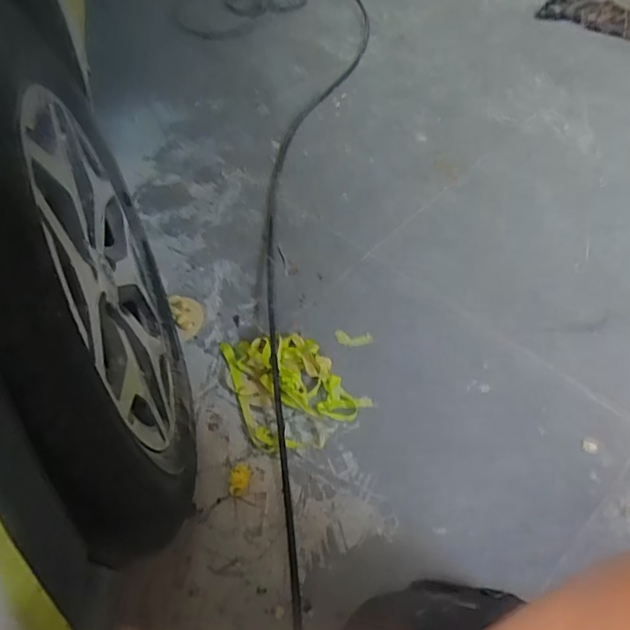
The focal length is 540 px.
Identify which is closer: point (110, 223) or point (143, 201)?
point (110, 223)

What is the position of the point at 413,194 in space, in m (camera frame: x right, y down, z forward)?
(0.216, -0.266, 1.181)

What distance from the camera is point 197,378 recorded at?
964 millimetres

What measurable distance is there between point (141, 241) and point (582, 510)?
830 millimetres

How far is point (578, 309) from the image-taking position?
3.152 ft

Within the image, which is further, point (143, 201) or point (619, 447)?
point (143, 201)

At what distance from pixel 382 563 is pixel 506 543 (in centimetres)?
17.6

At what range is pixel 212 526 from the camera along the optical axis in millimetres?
805

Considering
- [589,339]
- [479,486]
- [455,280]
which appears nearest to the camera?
[479,486]

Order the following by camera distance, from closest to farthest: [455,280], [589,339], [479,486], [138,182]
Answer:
[479,486] → [589,339] → [455,280] → [138,182]

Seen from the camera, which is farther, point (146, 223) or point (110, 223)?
point (146, 223)

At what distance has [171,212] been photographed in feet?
4.203

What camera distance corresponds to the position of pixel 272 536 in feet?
2.604

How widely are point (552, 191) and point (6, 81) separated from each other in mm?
981

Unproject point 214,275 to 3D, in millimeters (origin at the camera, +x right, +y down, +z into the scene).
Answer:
(-217, -84, 1154)

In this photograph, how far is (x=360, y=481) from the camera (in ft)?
2.721

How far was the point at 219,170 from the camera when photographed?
4.849 ft

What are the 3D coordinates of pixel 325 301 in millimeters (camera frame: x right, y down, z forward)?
(22, -28, 1086)

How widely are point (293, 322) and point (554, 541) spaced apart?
0.543 meters

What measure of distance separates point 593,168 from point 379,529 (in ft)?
2.898

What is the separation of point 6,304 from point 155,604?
0.535m

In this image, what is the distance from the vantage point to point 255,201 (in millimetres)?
1298

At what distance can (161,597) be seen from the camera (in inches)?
28.86
